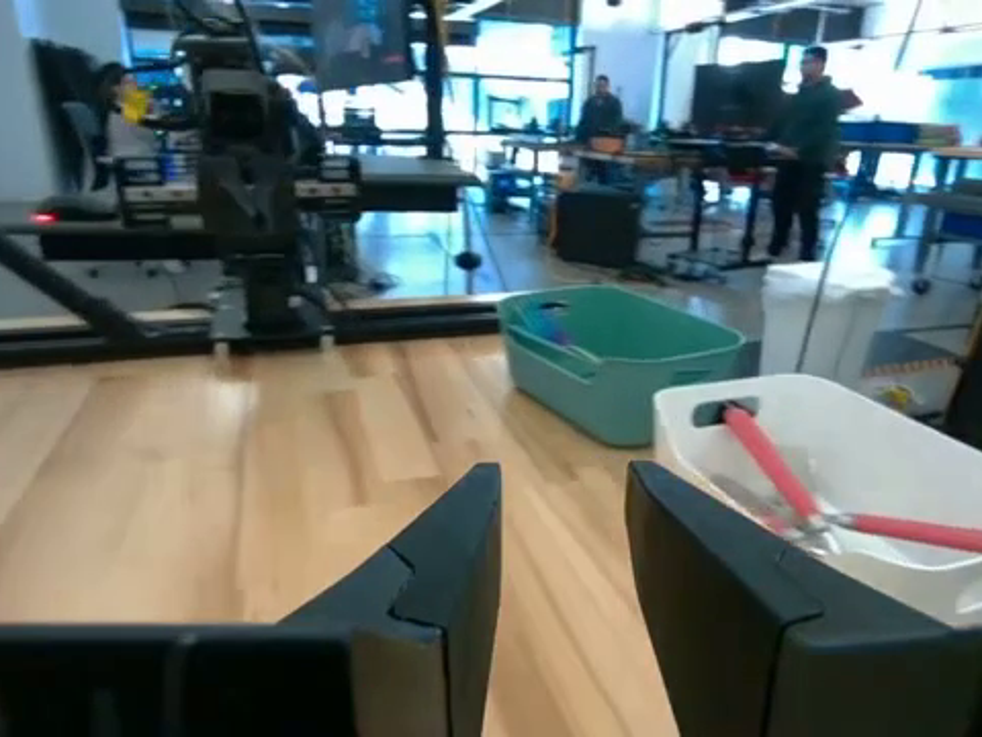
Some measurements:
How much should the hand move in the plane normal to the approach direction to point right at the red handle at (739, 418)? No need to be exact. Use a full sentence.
The in-plane displacement from the gripper axis to the red handle at (739, 418) amounts to 14 centimetres to the right and 13 centimetres down.
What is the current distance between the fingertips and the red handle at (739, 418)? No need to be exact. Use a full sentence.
The gap between the jaw tips and the red handle at (739, 418) is about 36 centimetres.
